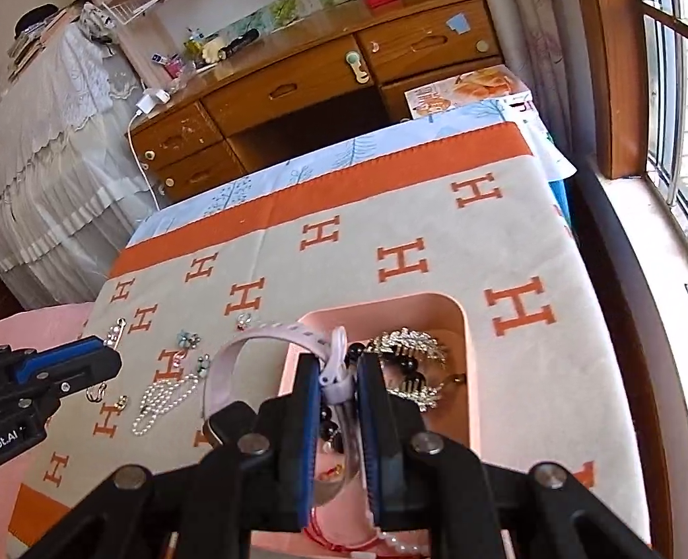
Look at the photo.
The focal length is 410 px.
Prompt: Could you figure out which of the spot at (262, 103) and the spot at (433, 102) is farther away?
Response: the spot at (262, 103)

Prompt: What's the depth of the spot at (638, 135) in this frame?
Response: 655 mm

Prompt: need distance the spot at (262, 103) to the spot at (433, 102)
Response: 526 mm

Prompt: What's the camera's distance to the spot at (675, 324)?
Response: 509 mm

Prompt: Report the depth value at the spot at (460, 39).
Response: 833 mm

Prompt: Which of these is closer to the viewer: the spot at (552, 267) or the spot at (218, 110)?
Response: the spot at (552, 267)

